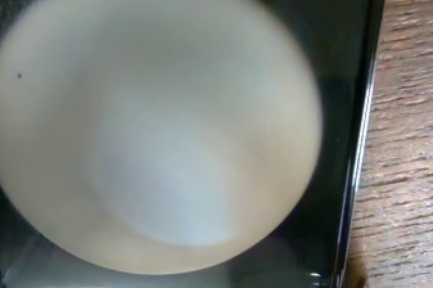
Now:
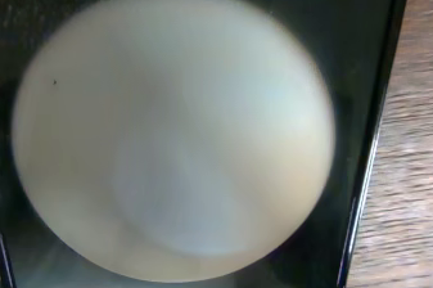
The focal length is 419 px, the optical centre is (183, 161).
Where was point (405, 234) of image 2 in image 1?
out of view
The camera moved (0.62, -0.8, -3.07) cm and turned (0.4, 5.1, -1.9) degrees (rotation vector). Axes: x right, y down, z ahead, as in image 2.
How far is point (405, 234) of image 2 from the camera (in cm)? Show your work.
Match in image 1: out of view, so can't triangulate
Depth by eye ≈ 12.8 cm
